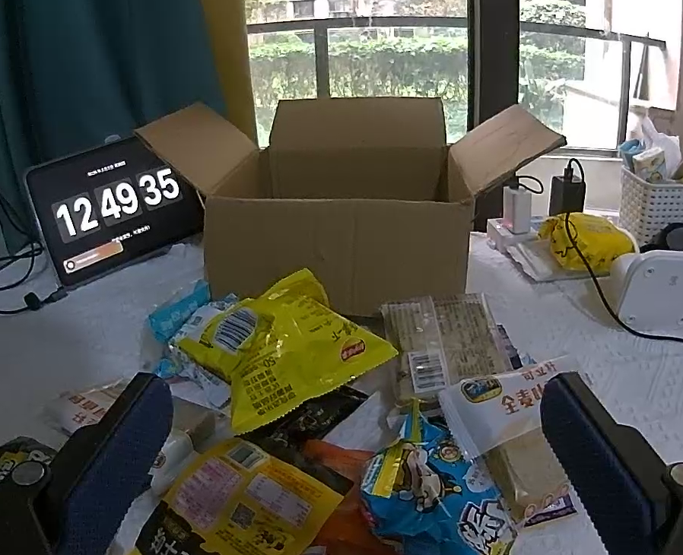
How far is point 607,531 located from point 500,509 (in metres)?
0.197

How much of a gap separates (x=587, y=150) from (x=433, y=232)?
80.89 inches

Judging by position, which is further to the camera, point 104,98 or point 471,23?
point 471,23

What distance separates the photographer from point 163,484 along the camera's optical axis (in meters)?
0.288

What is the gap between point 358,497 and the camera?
0.236 metres

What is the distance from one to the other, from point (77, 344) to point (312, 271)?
27.7 cm

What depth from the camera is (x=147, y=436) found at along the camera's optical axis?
95mm

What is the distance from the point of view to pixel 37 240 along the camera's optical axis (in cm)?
69.4

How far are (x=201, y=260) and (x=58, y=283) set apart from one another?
0.208 meters

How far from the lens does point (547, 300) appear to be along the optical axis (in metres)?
0.503

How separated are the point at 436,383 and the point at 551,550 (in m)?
0.149

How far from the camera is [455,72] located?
1.946 meters

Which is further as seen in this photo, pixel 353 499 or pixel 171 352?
pixel 171 352

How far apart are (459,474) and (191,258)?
0.492 metres

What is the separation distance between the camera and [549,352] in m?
0.424

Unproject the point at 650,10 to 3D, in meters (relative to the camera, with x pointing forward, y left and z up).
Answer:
(1.700, -1.555, 1.315)

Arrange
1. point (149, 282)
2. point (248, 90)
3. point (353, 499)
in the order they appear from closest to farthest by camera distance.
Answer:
point (353, 499) < point (149, 282) < point (248, 90)

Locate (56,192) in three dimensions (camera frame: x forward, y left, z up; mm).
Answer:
(563, 398, 111)

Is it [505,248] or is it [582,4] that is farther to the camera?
[582,4]

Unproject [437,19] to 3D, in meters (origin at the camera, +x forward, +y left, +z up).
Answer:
(1.845, -0.426, 1.145)

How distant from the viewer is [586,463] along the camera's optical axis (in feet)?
0.273

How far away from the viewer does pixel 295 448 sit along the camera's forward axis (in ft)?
0.980

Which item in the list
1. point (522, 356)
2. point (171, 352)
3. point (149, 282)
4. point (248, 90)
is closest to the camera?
point (171, 352)
